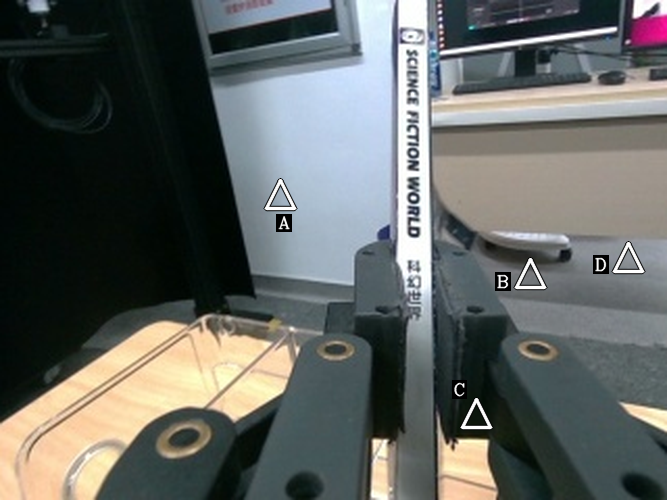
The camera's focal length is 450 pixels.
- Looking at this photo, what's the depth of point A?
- About 6.0 feet.
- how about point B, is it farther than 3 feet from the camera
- Yes.
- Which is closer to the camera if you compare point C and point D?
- Point C.
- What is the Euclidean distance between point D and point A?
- About 4.7 feet.
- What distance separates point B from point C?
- About 6.1 feet.
